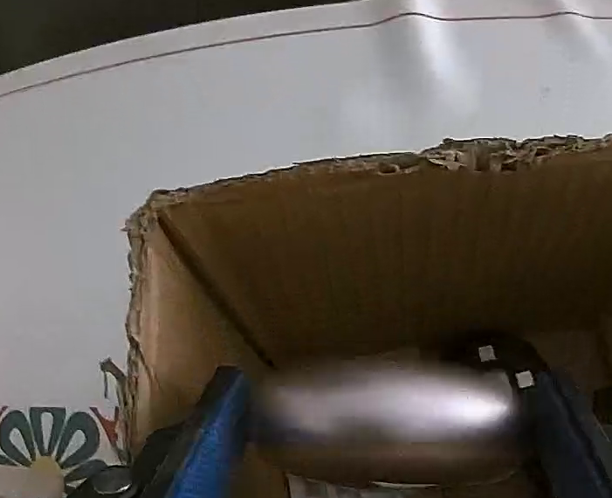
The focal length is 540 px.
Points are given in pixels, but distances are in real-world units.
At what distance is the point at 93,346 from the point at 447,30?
1.048 feet

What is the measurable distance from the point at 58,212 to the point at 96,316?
3.50 inches

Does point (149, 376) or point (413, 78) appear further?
point (413, 78)

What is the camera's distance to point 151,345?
0.384 feet

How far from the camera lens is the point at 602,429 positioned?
0.273ft

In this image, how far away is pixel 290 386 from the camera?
97 millimetres

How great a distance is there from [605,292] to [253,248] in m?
0.151

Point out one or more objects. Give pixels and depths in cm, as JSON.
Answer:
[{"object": "white-covered table", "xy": [241, 135], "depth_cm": 34.3}, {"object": "cardboard box", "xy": [363, 258], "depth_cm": 16.0}]

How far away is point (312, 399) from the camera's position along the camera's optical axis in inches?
3.69

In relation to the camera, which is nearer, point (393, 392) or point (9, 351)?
point (393, 392)

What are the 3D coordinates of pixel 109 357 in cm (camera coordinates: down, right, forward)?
(6.0, -11.1, 28.2)

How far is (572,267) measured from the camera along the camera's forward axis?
177 mm

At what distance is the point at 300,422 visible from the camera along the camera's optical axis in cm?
9.2

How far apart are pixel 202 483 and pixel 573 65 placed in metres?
0.365

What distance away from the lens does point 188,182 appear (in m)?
0.331

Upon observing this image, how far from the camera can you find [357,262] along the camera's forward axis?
0.530ft

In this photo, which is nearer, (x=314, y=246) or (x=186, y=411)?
(x=186, y=411)

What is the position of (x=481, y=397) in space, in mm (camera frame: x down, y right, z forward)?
(29, 33, 97)
